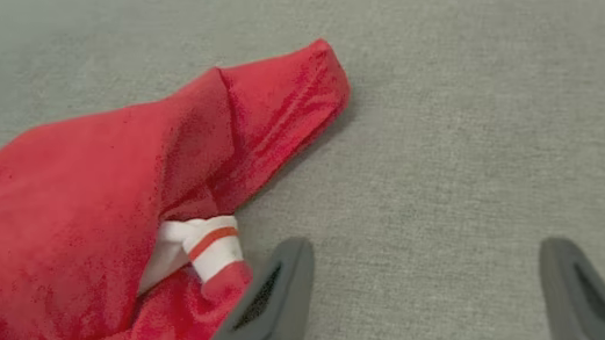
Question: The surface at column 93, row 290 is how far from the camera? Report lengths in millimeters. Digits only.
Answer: 207

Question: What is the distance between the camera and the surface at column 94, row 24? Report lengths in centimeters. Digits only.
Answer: 44.5

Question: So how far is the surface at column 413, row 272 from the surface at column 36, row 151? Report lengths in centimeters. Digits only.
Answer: 16.0

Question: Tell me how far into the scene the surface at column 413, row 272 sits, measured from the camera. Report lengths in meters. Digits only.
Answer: 0.219

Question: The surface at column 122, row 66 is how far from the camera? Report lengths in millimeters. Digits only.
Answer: 385

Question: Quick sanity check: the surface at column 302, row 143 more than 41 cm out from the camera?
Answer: no

